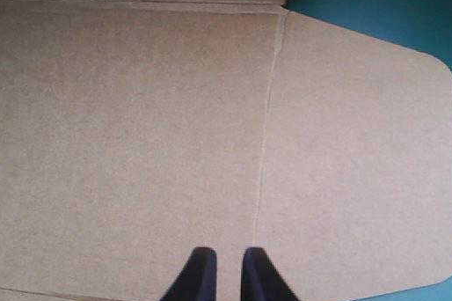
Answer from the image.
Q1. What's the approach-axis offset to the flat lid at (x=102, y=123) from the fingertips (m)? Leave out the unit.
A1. 0.137

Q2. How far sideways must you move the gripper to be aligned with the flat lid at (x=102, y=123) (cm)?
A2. left: 7.1

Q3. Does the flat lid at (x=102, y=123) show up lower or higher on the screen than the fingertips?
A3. higher

